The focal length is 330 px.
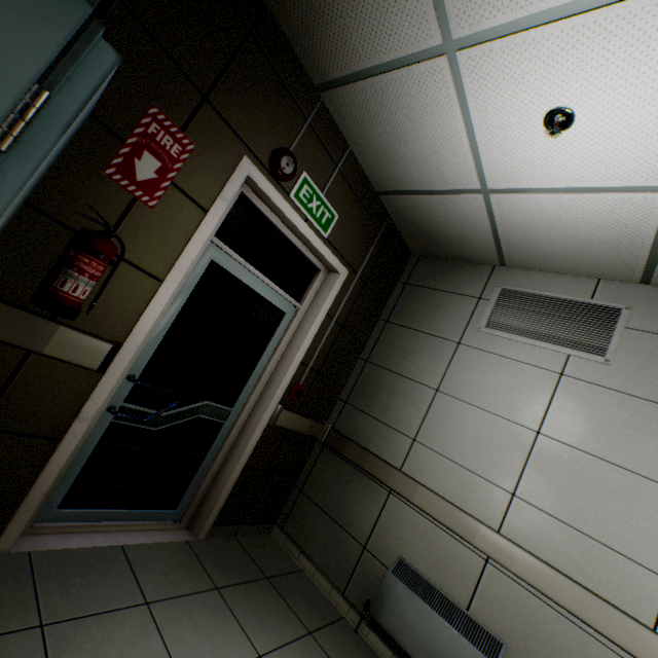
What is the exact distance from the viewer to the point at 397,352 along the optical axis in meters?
3.36

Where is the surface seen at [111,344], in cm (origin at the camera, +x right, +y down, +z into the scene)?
(-117, 9, 178)

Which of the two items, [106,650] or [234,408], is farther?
[234,408]

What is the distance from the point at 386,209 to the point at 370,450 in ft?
7.62

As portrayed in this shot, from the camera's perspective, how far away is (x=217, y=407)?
261 cm

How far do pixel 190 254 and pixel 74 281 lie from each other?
64 centimetres

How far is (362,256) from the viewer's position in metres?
3.17

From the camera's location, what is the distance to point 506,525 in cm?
232

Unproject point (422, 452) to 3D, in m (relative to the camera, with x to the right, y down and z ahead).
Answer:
(0.80, 1.06, 2.83)

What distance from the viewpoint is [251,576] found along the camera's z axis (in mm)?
2494

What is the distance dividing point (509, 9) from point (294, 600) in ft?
12.2

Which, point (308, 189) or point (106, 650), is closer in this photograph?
point (106, 650)

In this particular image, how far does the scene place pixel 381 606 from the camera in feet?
7.87

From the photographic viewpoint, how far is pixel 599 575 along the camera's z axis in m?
1.99

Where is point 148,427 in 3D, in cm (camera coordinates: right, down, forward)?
(-123, 67, 225)

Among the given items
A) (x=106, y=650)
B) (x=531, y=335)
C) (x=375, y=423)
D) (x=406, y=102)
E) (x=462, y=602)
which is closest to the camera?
(x=106, y=650)

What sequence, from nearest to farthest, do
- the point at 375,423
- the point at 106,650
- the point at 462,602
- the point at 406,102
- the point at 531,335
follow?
1. the point at 106,650
2. the point at 406,102
3. the point at 462,602
4. the point at 531,335
5. the point at 375,423

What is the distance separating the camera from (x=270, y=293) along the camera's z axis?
8.82 feet

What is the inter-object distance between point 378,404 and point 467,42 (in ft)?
8.83

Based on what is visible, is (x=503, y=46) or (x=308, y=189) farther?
(x=308, y=189)

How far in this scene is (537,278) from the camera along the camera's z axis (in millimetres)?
2928

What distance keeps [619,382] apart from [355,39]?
2.81 metres

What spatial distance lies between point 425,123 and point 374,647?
3683 millimetres
